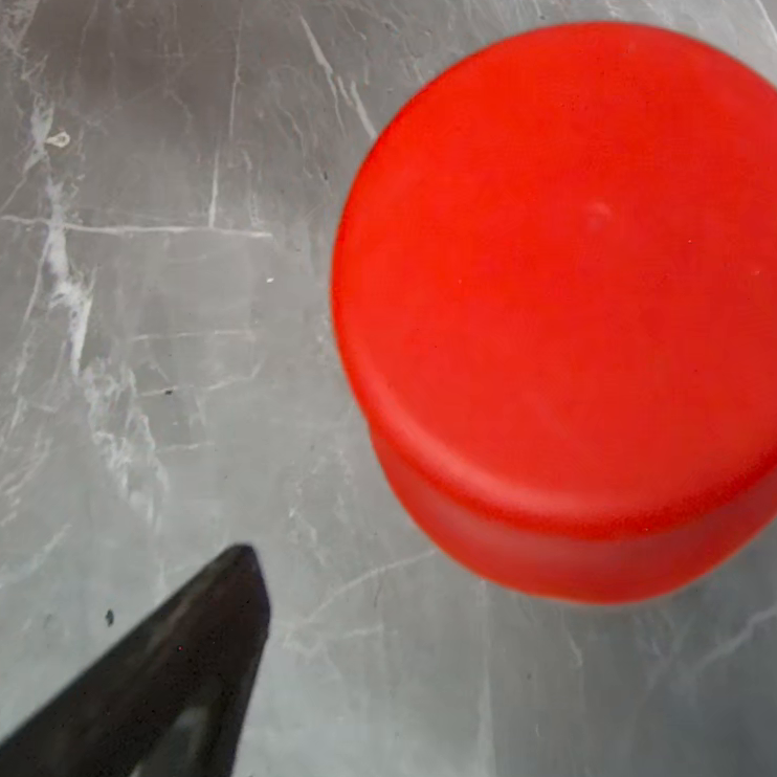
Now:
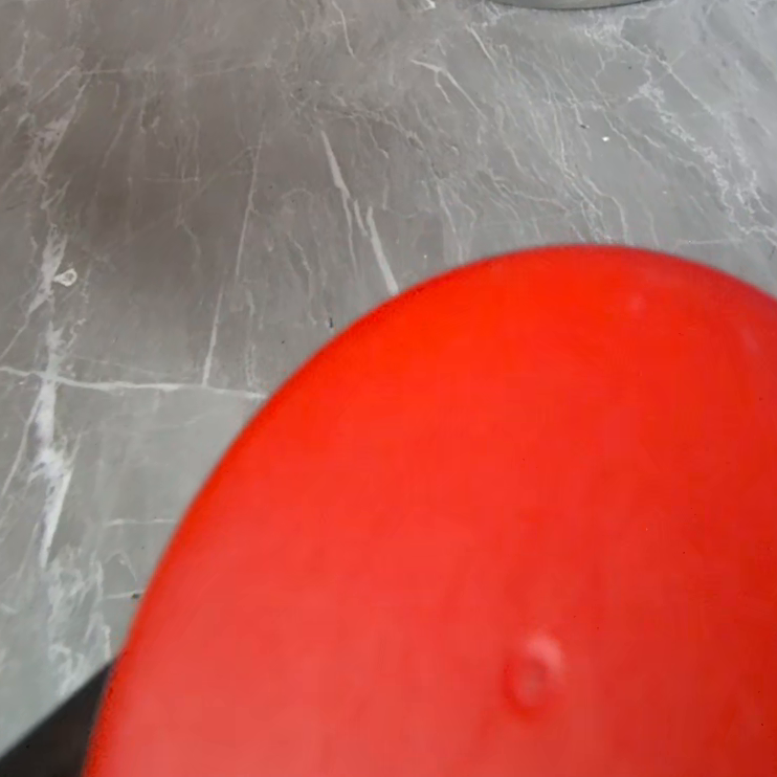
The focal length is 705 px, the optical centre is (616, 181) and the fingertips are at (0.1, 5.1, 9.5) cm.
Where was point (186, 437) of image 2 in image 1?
[200, 269]
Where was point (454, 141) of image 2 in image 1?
[427, 27]
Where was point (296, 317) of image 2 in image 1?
[292, 172]
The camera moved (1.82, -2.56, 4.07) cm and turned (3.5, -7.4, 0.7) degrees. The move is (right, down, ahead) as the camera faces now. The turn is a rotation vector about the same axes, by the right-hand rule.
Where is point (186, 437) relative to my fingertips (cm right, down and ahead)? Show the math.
In image 1: (200, 269)
Lens distortion: small
With the camera's turn undone = (200, 269) rotated by (-3.5, 7.4, -0.7) degrees = (313, 310)
Parallax in x = 313 - 186 = 127 px
Pixels from centre = 313 - 616 = -303 px
Depth = (focal length × move right - pixels from centre × move ahead) / parallax = (705 × 1.82 - (-303) × 4.07) / 127 = (1283.1 - (-1233.21)) / 127 = 2516.31 / 127 = 19.8 cm
Right of the camera ≈ -12.1 cm
Down from the camera ≈ 6.7 cm
Offset = (right, down, depth) - fingertips = (-12.1, 6.7, 19.8) - (0.1, 5.1, 9.5) = (-12.2, 1.6, 10.3) cm
Between the fingers? no
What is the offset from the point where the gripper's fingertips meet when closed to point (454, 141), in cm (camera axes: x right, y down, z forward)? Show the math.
In image 1: (427, 27)
Lens distortion: small
With the camera's turn undone = (427, 27) rotated by (-3.5, 7.4, -0.7) degrees = (522, 77)
Parallax in x = 522 - 454 = 68 px
Pixels from centre = 522 - 616 = -94 px
Depth = (focal length × move right - pixels from centre × move ahead) / parallax = (705 × 1.82 - (-94) × 4.07) / 68 = (1283.1 - (-382.58)) / 68 = 1665.68 / 68 = 24.5 cm
Right of the camera = (x - centre x) × depth / focal length = (454 - 616) × 24.5 / 705 = -5.6 cm
Down from the camera = (y - centre y) × depth / focal length = (141 - 181) × 24.5 / 705 = -1.4 cm
Offset = (right, down, depth) - fingertips = (-5.6, -1.4, 24.5) - (0.1, 5.1, 9.5) = (-5.7, -6.5, 15.0) cm
Between the fingers? no
